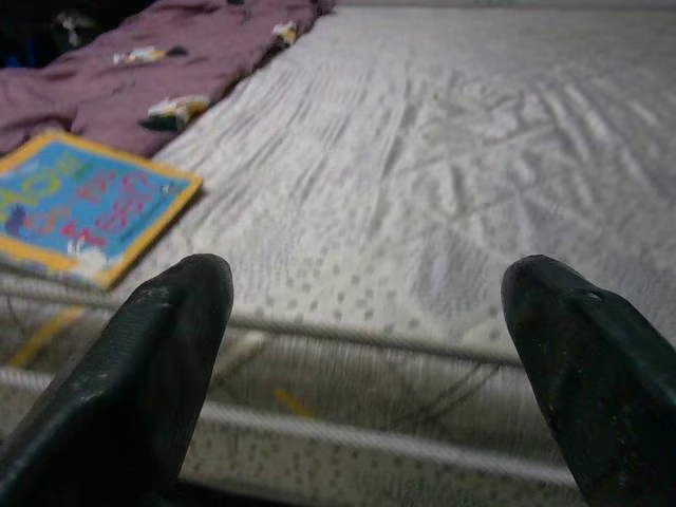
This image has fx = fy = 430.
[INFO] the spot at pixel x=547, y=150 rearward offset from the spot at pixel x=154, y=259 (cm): 13.8
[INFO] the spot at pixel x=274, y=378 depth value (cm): 29.9
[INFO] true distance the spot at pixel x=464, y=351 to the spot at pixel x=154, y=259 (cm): 26.2
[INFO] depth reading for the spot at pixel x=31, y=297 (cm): 33.3
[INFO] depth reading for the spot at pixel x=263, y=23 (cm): 100.9
